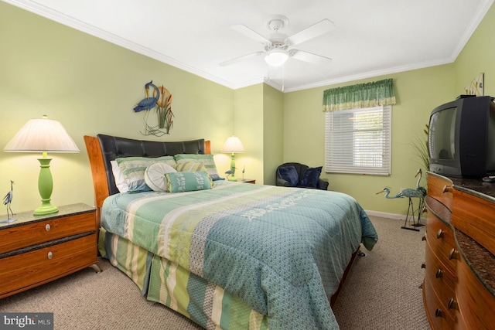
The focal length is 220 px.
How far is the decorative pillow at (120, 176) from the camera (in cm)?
247.7
